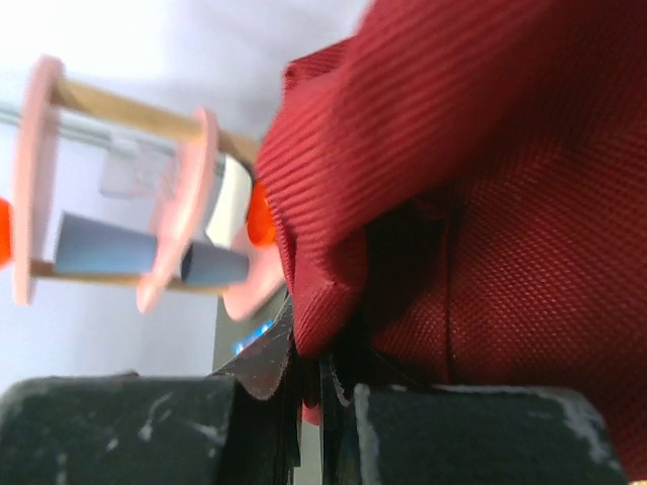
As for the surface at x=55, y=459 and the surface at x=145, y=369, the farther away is the surface at x=145, y=369.
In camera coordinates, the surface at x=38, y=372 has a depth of 75.5cm.
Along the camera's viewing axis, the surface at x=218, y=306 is 90.3cm out.
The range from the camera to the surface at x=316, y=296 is 8.4cm.
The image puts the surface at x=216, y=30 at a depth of 60.2cm.
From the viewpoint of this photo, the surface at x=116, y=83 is 72.5cm away.
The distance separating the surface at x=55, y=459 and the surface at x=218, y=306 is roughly 90.9cm.
